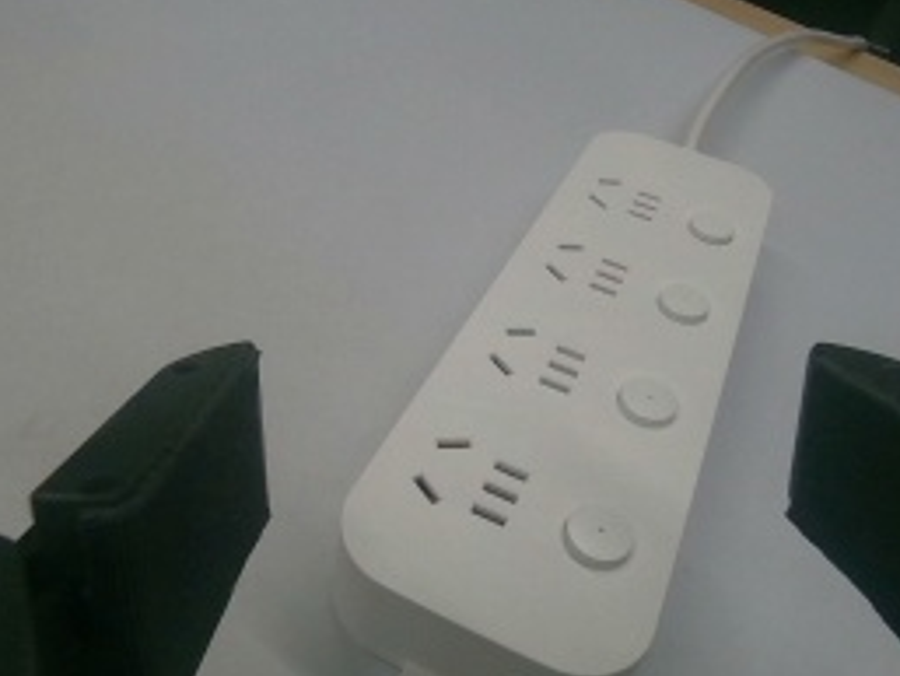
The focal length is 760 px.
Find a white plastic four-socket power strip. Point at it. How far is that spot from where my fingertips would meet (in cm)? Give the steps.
Where the fingertips would meet: at (503, 383), depth ≈ 11.2 cm
White plastic four-socket power strip: at (513, 516), depth ≈ 15.9 cm
Ahead = object depth - fingertip depth = 15.9 - 11.2 = 4.7 cm
Right of the fingertips ≈ 0.6 cm
Down from the fingertips ≈ 3.0 cm
Total distance = √(ahead² + right² + down²) = √(4.7² + 0.6² + 3.0²) = 5.6 cm
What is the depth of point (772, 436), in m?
0.226
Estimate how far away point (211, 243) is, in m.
0.256
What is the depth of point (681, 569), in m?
0.191
